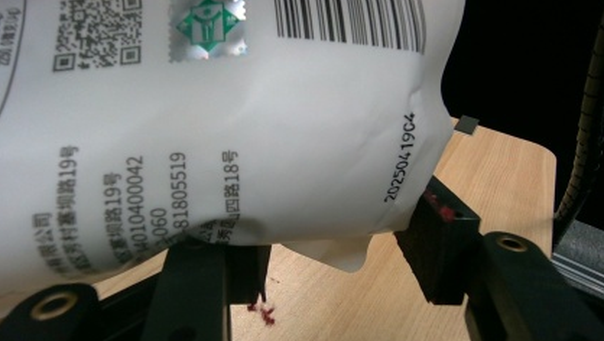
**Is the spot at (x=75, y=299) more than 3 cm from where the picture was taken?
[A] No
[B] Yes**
[B] Yes

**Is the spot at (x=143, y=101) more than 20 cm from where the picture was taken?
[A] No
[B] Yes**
[A] No

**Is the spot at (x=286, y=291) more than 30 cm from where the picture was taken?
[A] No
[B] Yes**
[A] No

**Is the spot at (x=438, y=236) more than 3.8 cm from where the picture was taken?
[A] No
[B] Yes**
[B] Yes

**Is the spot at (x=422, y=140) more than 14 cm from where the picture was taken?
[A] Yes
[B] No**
[B] No

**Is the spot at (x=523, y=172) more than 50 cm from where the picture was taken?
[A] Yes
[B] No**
[B] No

